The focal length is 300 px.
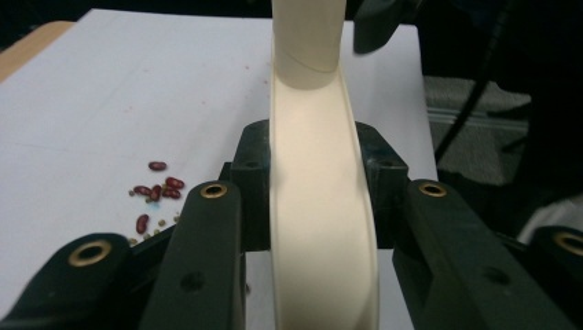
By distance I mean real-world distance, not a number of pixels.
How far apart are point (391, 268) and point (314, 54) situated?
0.522 ft

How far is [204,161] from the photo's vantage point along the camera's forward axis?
27.2 cm

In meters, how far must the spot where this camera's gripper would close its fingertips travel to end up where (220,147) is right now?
0.189

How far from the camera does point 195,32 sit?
42.9 centimetres

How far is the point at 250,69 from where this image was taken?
14.28 inches

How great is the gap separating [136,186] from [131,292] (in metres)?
0.217

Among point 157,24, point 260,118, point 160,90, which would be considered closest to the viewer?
point 260,118

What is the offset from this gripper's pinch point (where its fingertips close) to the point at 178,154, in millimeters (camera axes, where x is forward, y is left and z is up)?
(171, 111, 5)

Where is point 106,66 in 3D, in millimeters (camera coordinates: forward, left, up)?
(381, 238, 127)

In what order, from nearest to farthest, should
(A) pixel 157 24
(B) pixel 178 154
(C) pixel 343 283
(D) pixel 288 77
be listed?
(C) pixel 343 283, (D) pixel 288 77, (B) pixel 178 154, (A) pixel 157 24

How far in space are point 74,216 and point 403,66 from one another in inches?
14.45

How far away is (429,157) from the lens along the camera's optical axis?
0.266 m

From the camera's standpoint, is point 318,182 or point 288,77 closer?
point 318,182

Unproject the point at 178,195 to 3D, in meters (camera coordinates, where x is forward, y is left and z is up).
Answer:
(0.248, 0.094, -0.025)

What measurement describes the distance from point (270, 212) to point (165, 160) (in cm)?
22.4

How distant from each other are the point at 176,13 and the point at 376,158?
552 millimetres

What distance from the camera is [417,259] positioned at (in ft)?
0.238

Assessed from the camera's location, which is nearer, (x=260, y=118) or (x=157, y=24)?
(x=260, y=118)

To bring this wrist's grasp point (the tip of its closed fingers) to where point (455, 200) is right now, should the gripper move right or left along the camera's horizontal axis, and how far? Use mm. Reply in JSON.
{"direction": "right", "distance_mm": 36}

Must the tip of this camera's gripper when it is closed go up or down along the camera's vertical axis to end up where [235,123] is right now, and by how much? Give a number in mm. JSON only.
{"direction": "up", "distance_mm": 38}

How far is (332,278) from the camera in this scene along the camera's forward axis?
0.070m

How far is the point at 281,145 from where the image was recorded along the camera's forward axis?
9.4 cm

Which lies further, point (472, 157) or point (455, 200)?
point (472, 157)

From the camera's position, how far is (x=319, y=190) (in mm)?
84

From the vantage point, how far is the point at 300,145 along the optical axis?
0.308 ft

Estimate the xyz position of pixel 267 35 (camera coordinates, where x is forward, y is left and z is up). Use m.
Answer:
(0.415, 0.034, 0.182)

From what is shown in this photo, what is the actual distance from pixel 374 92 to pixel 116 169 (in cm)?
27.0
